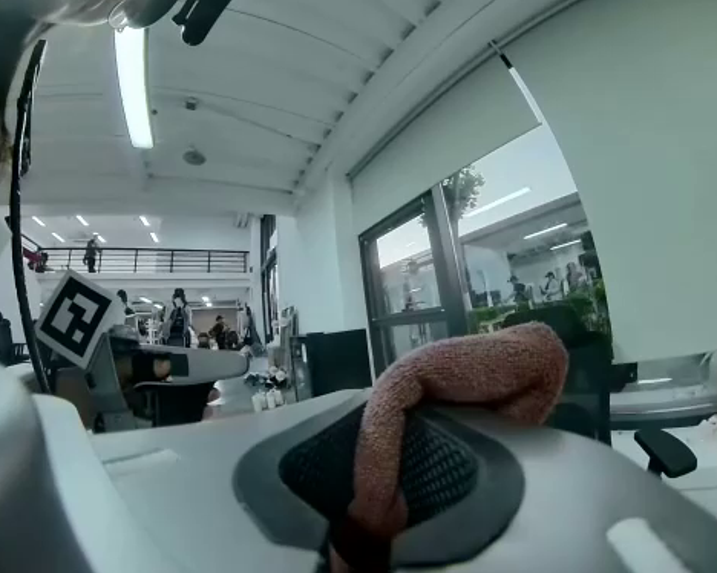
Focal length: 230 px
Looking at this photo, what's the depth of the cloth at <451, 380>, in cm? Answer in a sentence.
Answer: From the viewpoint of this photo, the cloth at <451, 380> is 8.0 cm away.
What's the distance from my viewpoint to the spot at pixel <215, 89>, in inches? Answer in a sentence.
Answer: The spot at pixel <215, 89> sits 54.6 in from the camera.
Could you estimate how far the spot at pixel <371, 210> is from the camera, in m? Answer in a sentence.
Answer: The spot at pixel <371, 210> lies at roughly 2.004 m from the camera.
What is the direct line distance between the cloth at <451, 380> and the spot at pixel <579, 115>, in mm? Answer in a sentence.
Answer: Taking depth into account, the cloth at <451, 380> and the spot at pixel <579, 115> are 1345 mm apart.
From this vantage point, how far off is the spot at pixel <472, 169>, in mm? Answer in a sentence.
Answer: From where the picture was taken, the spot at pixel <472, 169> is about 1172 mm away.
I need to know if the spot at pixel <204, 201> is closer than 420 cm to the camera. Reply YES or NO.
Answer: YES
